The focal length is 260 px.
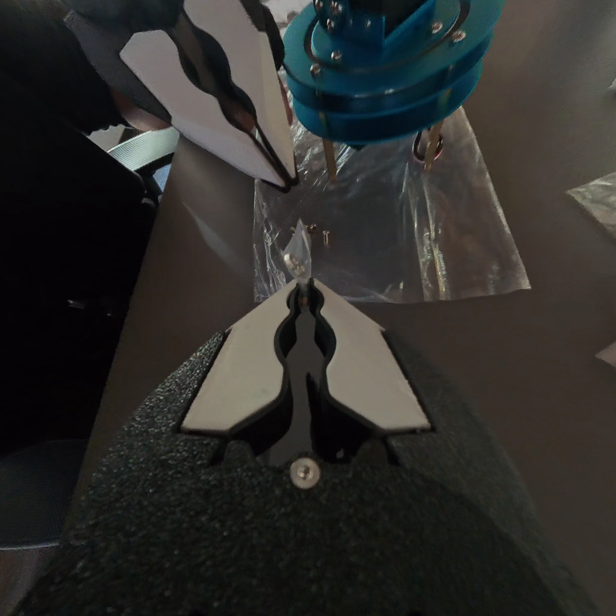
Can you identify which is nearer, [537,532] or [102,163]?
[537,532]

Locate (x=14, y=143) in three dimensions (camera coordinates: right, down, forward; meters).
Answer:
(-0.253, -0.142, 0.223)

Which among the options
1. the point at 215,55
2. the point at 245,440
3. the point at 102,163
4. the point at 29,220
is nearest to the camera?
the point at 245,440

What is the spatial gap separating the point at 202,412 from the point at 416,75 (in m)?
0.173

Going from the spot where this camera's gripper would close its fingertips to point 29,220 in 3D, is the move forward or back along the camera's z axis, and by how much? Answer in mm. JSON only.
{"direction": "forward", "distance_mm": 81}

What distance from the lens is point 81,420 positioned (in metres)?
0.291

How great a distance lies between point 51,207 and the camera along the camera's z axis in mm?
249

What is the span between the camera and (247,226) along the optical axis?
216mm

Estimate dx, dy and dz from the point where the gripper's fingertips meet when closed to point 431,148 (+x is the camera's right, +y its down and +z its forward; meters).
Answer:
(0.086, -0.095, 0.026)

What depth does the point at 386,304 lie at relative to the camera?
0.166 m

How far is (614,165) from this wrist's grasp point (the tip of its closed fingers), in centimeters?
20.9

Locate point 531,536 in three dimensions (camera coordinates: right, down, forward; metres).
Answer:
(0.040, 0.041, 0.046)

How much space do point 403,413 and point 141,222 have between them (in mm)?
401

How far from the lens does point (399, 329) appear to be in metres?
0.159

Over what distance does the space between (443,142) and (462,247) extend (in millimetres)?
95

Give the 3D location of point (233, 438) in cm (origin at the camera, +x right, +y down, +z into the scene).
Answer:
(-1.8, 3.1, 6.2)

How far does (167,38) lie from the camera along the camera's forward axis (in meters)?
0.123

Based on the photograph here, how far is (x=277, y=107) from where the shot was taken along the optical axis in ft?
0.409

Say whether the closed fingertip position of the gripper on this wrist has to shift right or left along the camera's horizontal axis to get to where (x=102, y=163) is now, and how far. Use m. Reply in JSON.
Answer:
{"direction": "left", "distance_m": 0.243}

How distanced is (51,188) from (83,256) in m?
0.067

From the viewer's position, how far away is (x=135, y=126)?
0.316 metres

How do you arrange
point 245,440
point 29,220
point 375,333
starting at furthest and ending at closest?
point 29,220, point 375,333, point 245,440

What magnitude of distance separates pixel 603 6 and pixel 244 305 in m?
0.378

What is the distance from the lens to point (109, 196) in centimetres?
30.8

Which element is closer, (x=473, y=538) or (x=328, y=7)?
(x=473, y=538)

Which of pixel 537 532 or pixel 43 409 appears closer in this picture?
pixel 537 532

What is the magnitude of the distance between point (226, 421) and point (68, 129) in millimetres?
380
